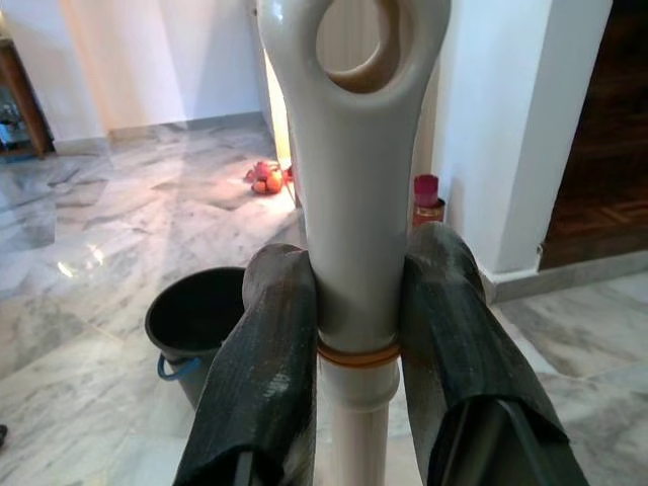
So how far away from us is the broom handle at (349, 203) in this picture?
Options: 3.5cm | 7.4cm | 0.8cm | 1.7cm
7.4cm
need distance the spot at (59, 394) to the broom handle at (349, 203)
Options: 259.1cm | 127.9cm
127.9cm
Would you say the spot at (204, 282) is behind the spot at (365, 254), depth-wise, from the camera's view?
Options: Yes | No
Yes
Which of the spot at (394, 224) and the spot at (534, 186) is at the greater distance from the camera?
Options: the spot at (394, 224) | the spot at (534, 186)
the spot at (534, 186)
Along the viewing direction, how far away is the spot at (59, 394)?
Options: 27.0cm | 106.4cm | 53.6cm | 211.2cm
106.4cm
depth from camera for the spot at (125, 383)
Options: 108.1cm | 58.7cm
108.1cm
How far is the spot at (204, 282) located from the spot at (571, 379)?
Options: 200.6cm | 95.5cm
95.5cm
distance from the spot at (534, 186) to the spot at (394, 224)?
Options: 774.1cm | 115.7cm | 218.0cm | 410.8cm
115.7cm
